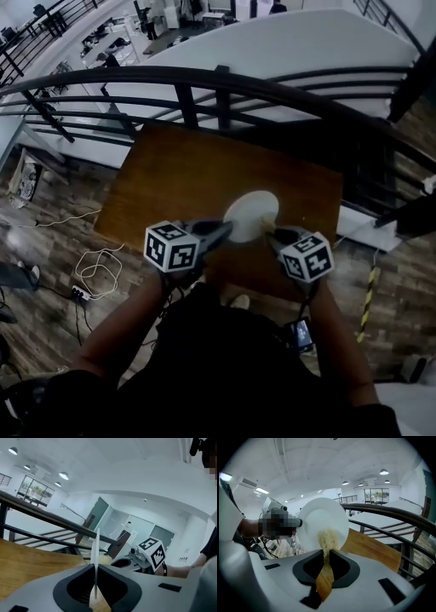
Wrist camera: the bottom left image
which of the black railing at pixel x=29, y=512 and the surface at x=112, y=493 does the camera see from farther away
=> The surface at x=112, y=493
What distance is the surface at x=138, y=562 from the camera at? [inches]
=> Approximately 7.9 in
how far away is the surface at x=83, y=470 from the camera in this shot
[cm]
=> Approximately 344.1 cm
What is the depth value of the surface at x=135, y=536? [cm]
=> Approximately 320.7 cm
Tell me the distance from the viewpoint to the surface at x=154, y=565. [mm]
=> Approximately 178 mm
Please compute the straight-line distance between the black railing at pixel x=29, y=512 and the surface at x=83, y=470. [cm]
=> Approximately 448.3 cm
